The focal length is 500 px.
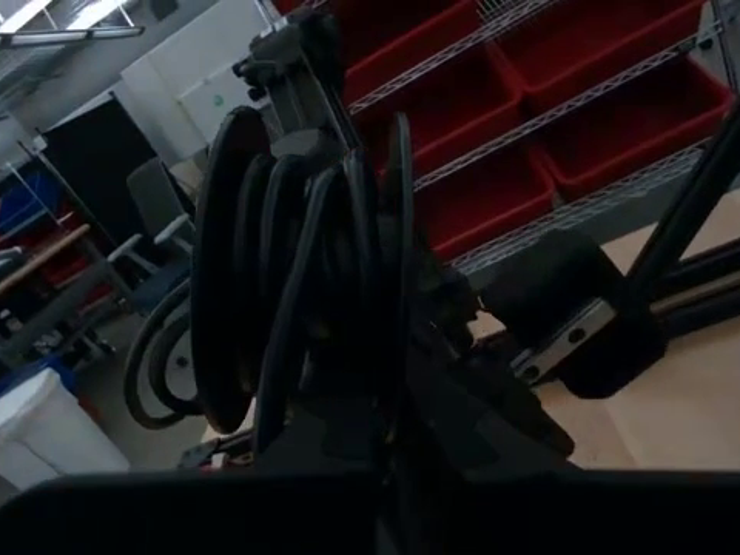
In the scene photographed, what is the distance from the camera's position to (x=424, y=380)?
0.287ft

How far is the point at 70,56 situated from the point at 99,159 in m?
1.434

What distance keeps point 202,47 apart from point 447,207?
3.706 metres

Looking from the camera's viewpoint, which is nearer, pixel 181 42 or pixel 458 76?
pixel 458 76

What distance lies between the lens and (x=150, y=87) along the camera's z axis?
14.877 ft

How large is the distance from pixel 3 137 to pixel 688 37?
582.8 centimetres

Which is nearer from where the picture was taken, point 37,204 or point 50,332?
point 50,332

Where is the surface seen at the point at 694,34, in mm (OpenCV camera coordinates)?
(943, -707, 1489)

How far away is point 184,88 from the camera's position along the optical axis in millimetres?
4530

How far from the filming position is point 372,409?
0.074m

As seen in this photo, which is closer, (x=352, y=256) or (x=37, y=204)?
(x=352, y=256)

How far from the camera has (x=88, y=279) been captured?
11.794ft

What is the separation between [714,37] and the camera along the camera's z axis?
1625 millimetres

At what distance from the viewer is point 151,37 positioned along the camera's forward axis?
4.789m

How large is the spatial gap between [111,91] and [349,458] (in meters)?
5.355

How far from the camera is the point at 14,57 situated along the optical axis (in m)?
4.549

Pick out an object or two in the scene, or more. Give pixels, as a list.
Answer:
- thin black cord (298, 262)

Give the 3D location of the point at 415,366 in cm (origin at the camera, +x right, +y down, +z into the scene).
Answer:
(0.8, 1.6, 9.3)
